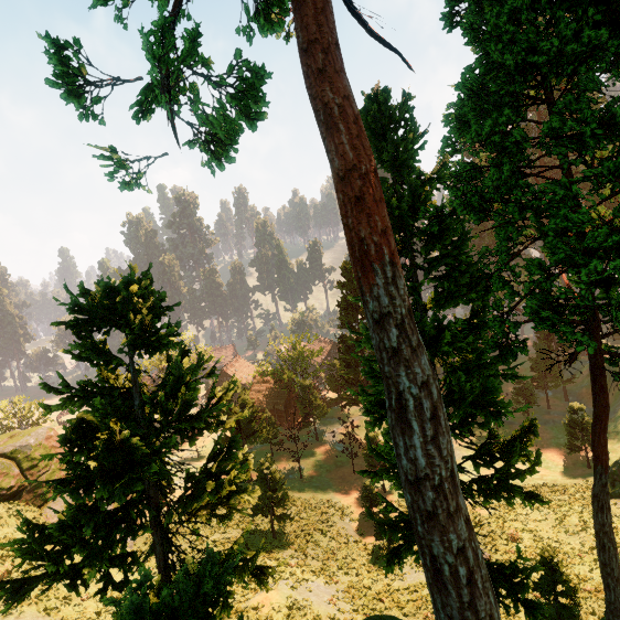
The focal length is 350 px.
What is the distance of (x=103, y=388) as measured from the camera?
14910 mm

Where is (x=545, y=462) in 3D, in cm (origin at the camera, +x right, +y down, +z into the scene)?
(2354, 1520, 3465)

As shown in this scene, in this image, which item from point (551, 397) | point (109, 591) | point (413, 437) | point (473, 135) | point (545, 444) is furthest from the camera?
point (551, 397)

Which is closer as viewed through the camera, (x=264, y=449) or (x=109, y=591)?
(x=109, y=591)

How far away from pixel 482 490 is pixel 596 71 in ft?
51.2

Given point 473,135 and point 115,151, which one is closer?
point 473,135

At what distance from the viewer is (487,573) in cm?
800

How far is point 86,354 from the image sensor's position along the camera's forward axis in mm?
13756

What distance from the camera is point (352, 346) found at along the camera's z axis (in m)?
44.6

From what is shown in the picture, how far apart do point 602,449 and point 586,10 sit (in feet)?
55.0

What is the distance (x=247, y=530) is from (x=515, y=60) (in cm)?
2065

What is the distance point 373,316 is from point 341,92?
5581mm

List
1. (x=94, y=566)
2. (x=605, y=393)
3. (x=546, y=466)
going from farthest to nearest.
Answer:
1. (x=546, y=466)
2. (x=605, y=393)
3. (x=94, y=566)

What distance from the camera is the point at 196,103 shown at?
1038 centimetres

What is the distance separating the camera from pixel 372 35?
1522cm

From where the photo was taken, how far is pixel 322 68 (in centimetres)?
868

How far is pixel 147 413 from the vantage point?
16.5 m

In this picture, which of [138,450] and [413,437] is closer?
[413,437]

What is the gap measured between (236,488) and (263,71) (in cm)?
1857

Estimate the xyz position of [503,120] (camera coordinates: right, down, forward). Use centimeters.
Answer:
(687, -671, 1199)

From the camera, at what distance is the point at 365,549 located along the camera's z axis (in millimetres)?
27453

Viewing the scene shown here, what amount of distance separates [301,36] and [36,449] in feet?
100

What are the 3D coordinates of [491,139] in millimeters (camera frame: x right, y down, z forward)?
(6490, -6087, 12118)
